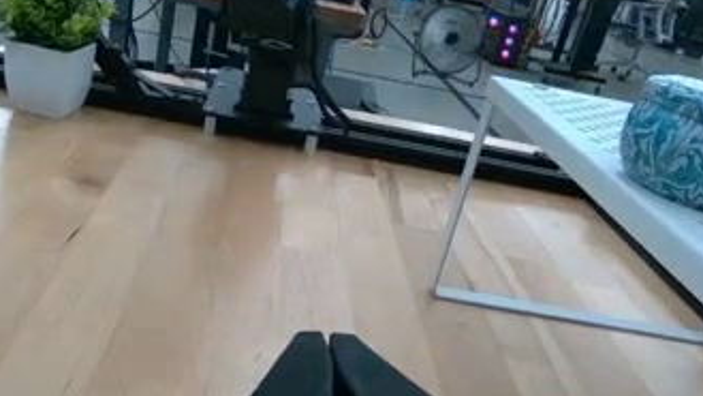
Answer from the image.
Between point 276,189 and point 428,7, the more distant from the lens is point 428,7.
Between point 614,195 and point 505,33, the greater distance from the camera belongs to point 505,33.
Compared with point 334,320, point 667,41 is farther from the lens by 3.63 m.
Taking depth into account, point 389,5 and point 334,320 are 3.72 m apart.
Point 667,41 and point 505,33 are 0.88 m apart.
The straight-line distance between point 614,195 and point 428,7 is 3.82 m.
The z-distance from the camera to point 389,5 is 3.96 m.
